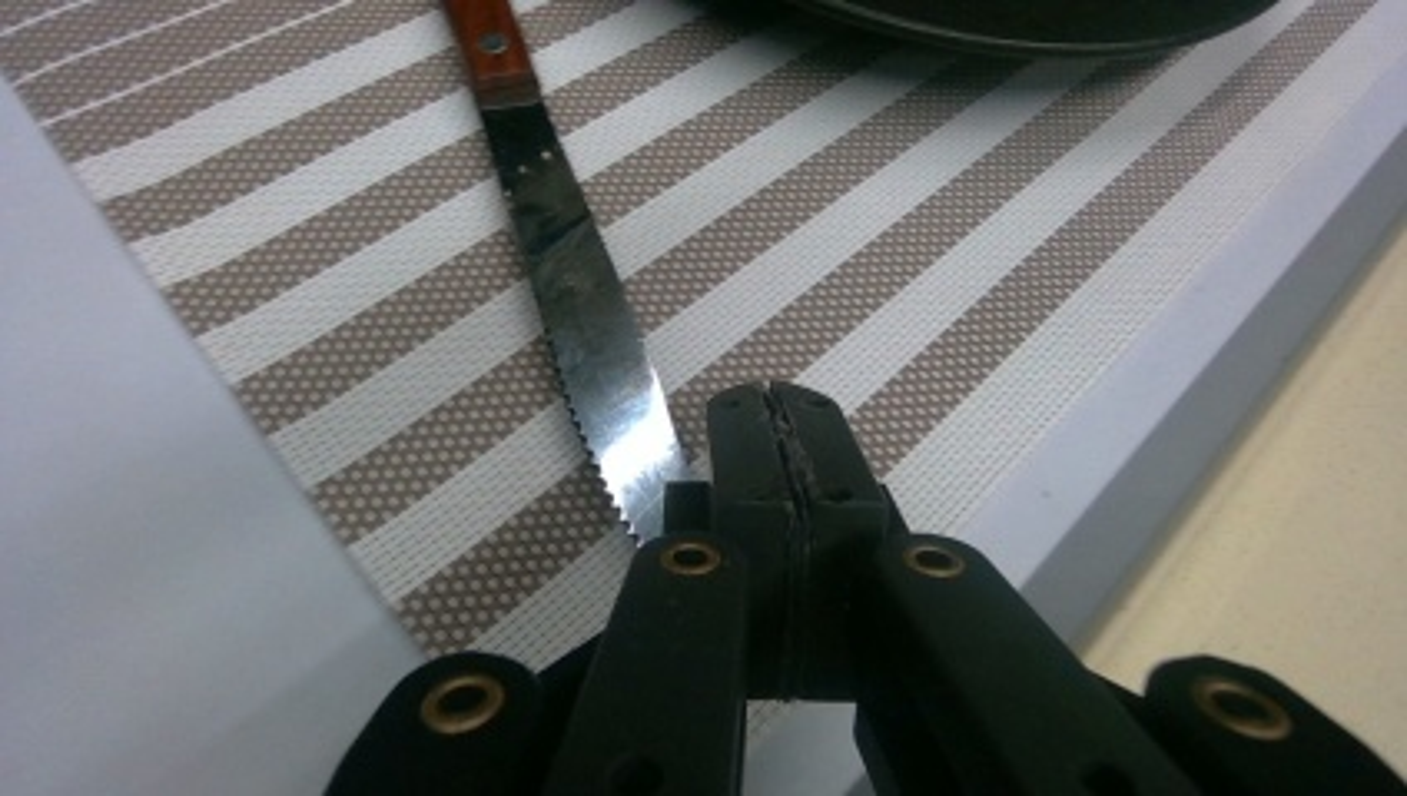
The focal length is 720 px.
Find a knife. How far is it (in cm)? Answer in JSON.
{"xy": [612, 389], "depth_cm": 11.9}
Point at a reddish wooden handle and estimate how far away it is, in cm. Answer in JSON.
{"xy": [499, 48], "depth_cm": 14.6}
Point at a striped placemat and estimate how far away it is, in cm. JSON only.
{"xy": [910, 223], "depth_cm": 14.6}
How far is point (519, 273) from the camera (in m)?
0.13
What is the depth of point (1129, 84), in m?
0.17
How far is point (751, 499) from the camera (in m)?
0.08
